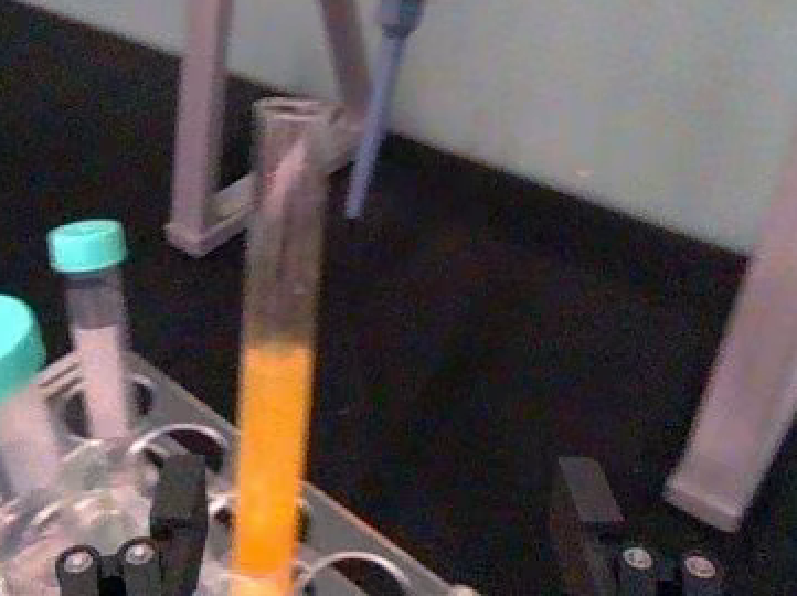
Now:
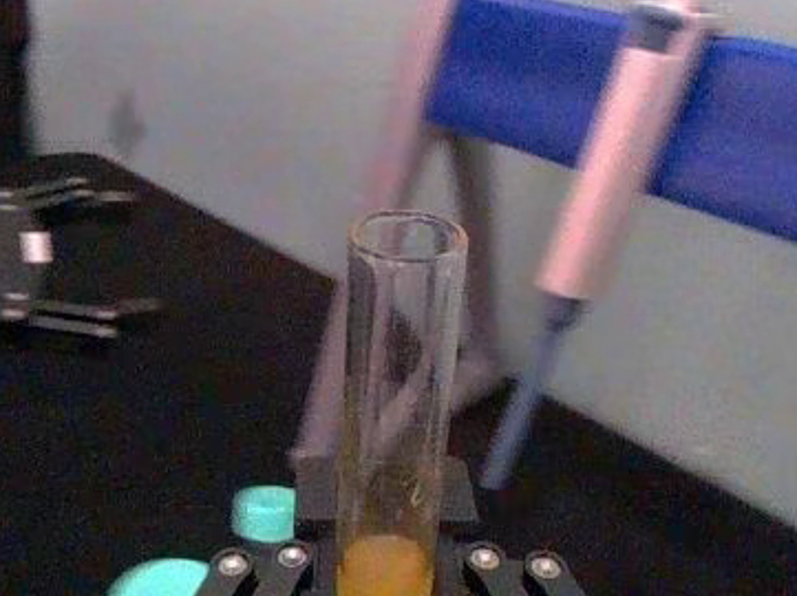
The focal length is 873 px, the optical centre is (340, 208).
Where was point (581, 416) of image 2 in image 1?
[461, 162]
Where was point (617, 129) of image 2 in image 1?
out of view
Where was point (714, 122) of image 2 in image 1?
out of view
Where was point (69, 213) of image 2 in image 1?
out of view
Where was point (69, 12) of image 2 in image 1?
out of view
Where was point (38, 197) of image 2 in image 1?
out of view
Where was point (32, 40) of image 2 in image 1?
out of view
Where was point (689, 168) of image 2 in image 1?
out of view
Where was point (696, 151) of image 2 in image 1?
out of view
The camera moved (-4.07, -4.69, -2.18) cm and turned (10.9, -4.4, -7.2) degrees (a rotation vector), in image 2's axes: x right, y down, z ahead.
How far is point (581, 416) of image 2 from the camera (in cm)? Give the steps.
In image 1: (461, 162)
Lens distortion: small
Without the rotation = (461, 162) rotated by (-10.9, 4.4, 7.2) degrees = (526, 349)
Parallax in y = 349 − 416 = -67 px
Pixels from centre = 349 − 208 = 141 px
Depth = (focal length × move down − pixels from centre × move ahead) / parallax = (873 × (-4.69) − 141 × (-2.18)) / (-67) = (-4094.37 − (-307.38)) / (-67) = -3786.99 / (-67) = 56.5 cm
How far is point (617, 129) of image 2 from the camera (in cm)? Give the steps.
In image 1: out of view, so can't triangulate
Depth ≈ 33.3 cm
